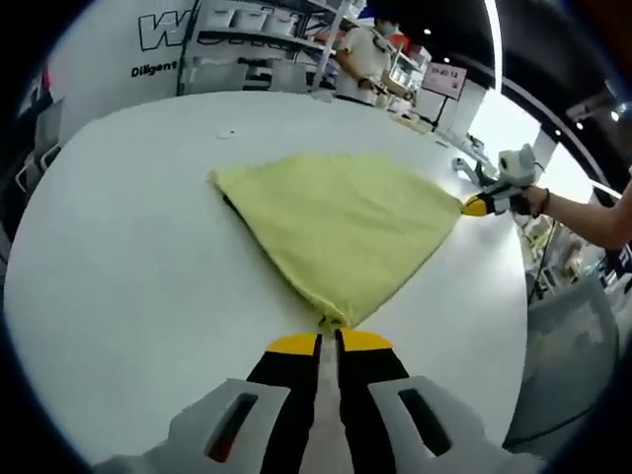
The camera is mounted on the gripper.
Input: As seen in the photo, which lies farther from the camera: the spot at pixel 351,195 or the spot at pixel 197,212?
Output: the spot at pixel 351,195
Input: Report the depth value at the spot at pixel 293,287. Roughly is fine.
Output: 15 centimeters
Input: Camera distance of the spot at pixel 452,139? Roughly is fine.
Output: 257 centimeters
Input: In three-dimensional space, how far apart are the spot at pixel 293,287 and the spot at pixel 351,195? Roughly is fine.
Output: 14 centimeters
Input: Out of the spot at pixel 487,239 and the spot at pixel 457,333, which one is the farther away?
Output: the spot at pixel 487,239
Input: From where this photo was taken, how far away is the spot at pixel 454,354? Roughly is fine.
Output: 14 centimeters
Input: How far apart, point to point, are the spot at pixel 452,139 and the spot at pixel 197,212? Roughly is fine.
Output: 359 centimeters
Input: Q: distance between the spot at pixel 487,239 and the spot at pixel 457,333? Roughly is fine.
Output: 27 centimeters
